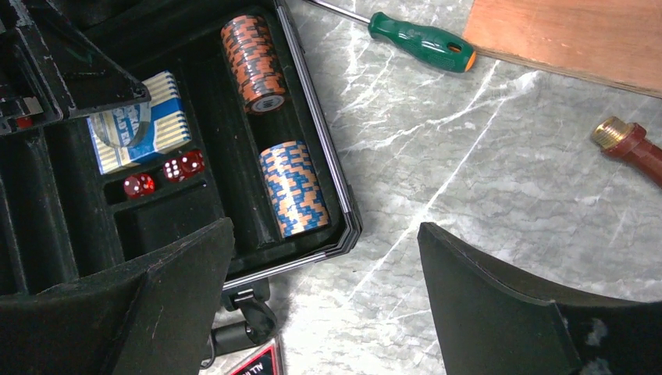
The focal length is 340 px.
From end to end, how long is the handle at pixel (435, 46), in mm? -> Roughly 89 millimeters.
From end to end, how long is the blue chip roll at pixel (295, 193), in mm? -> Roughly 66 millimeters.
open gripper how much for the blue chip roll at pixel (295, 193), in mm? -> My estimate is 37 millimeters.
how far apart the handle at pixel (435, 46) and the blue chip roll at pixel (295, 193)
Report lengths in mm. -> About 153 millimeters apart.
